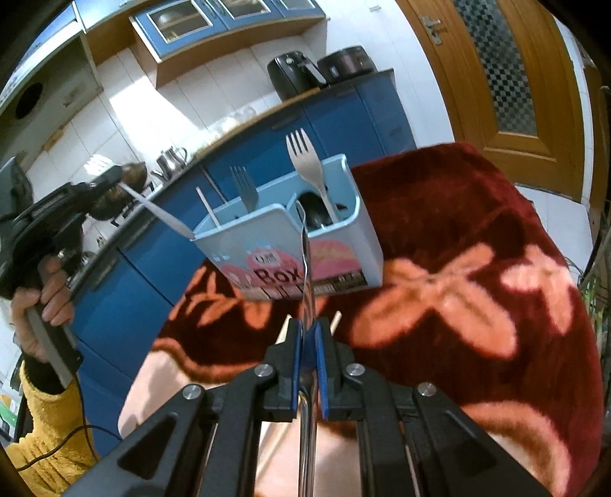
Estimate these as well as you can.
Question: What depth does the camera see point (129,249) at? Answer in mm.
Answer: I'd say 580 mm.

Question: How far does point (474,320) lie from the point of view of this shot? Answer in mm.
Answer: It's about 139 mm away.

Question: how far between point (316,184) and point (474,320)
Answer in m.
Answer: I get 0.184 m.

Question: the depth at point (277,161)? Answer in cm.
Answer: It's roughly 80.4 cm from the lens.

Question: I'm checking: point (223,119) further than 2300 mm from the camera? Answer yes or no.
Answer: no

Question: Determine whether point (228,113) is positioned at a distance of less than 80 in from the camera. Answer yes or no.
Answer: yes

